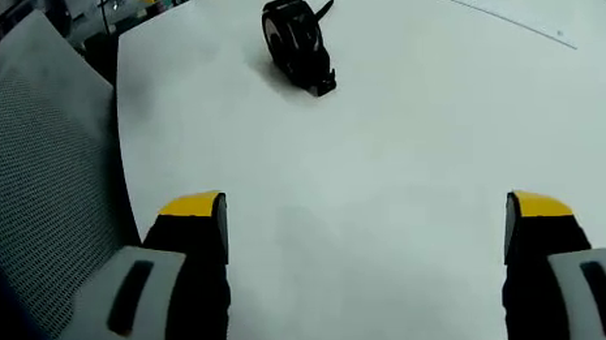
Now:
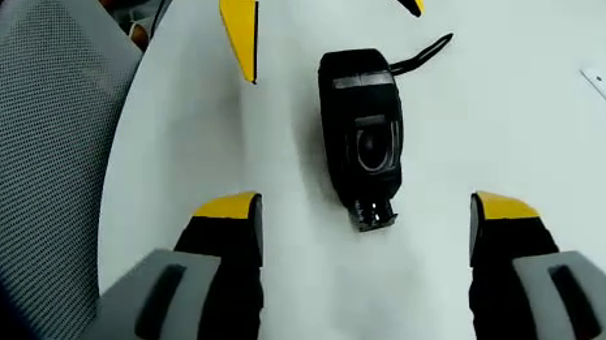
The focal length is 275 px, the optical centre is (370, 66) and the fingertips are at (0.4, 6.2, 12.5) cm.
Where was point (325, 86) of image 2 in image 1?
[271, 14]
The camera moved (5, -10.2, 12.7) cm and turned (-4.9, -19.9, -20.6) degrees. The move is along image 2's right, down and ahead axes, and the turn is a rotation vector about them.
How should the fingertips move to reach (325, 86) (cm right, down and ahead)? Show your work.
Same point in image 1: (271, 14)
Lens distortion: too large to triangulate
Estimated depth: about 16.2 cm
Right of the camera = (x - centre x) * depth / focal length = (325 - 370) * 16.2 / 275 = -2.7 cm
Down from the camera = (y - centre y) * depth / focal length = (86 - 66) * 16.2 / 275 = 1.2 cm
From the fingertips = (right, down, depth) - fingertips = (-2.7, 1.2, 16.2) - (0.4, 6.2, 12.5) = (-3.1, -5.0, 3.7) cm
If I closed now, would that point be between the fingertips? no
